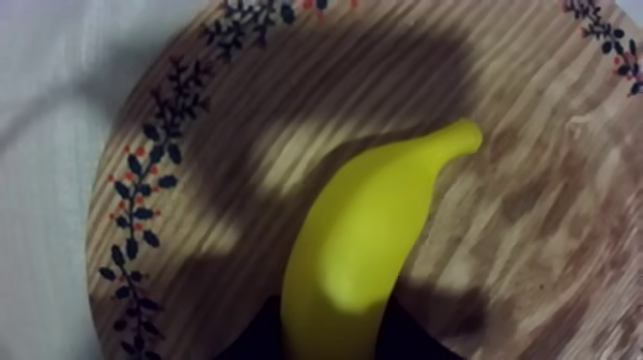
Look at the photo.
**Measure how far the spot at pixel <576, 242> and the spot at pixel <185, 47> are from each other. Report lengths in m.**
0.20

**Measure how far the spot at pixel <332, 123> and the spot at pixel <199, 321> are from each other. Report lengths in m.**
0.10

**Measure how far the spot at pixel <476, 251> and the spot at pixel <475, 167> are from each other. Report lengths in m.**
0.04

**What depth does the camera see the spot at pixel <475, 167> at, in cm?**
15

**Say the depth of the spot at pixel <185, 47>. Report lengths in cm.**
14

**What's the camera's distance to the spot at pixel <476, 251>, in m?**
0.15

